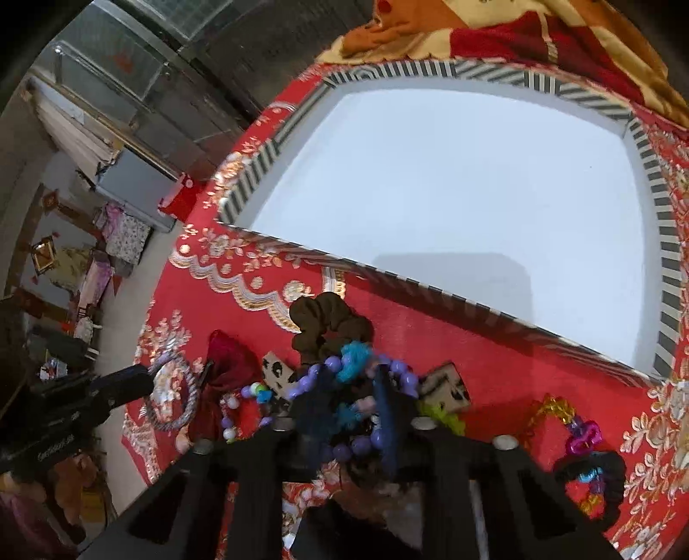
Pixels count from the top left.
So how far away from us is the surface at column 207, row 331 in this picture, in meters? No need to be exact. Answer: 0.23 meters or so.
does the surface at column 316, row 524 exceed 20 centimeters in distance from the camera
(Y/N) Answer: N
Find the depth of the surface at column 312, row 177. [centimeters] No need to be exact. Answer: Close to 22 centimeters.
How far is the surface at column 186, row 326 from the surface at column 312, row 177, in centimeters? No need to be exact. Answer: ~20 centimeters
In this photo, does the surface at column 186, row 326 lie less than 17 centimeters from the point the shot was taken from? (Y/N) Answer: N
